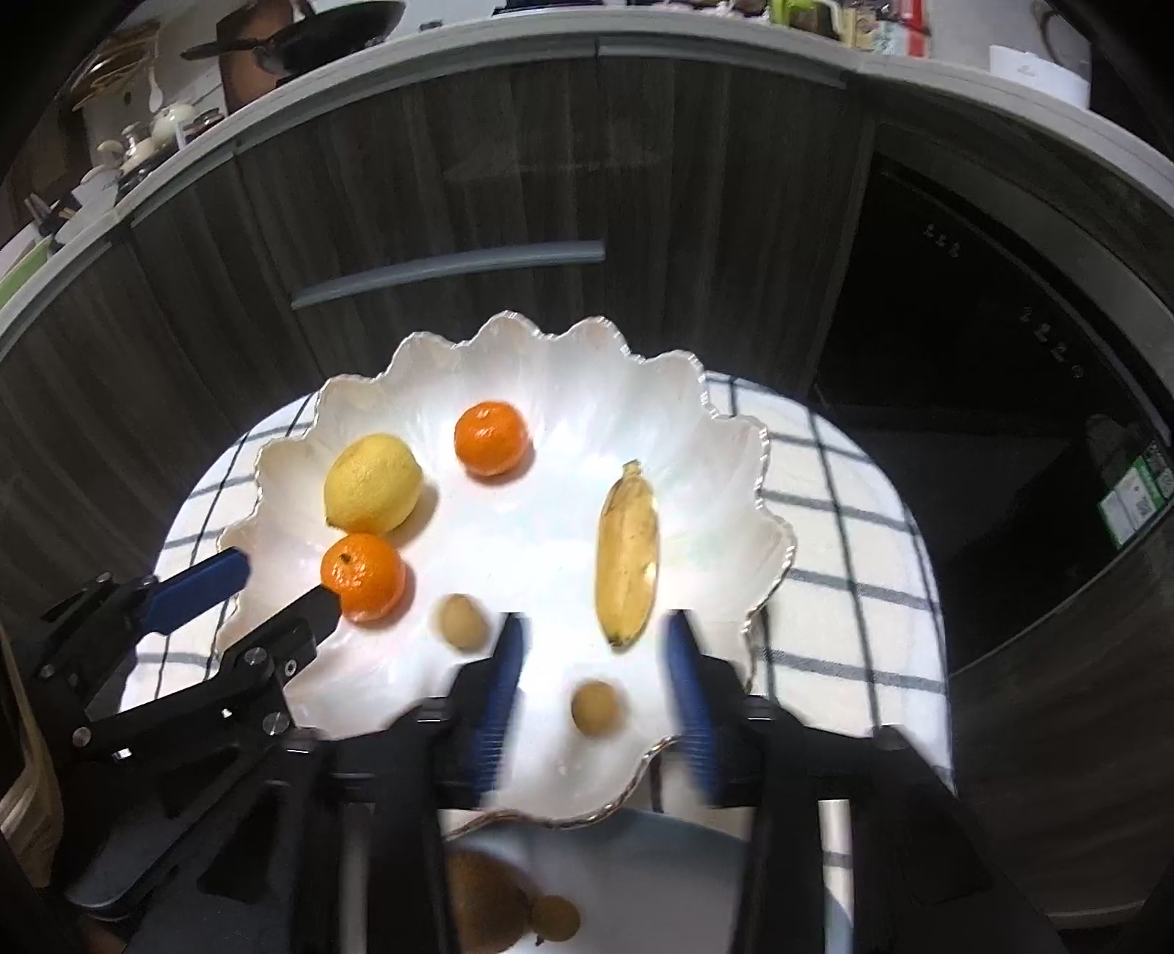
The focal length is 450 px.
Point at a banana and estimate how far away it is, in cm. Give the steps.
Location: (626, 552)
Edges: (596, 552), (659, 556)
Size in pixels = √((659 - 596)² + (556 - 552)²) = 63 px
Actual size ≈ 3.1 cm
Distance = focal length × actual size / size in pixels = 450 × 3.1 / 63 = 22.1 cm
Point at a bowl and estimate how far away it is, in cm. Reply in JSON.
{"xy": [734, 470], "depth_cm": 21.3}
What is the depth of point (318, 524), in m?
0.240
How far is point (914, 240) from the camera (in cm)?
39.9
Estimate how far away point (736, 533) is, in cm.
20.1
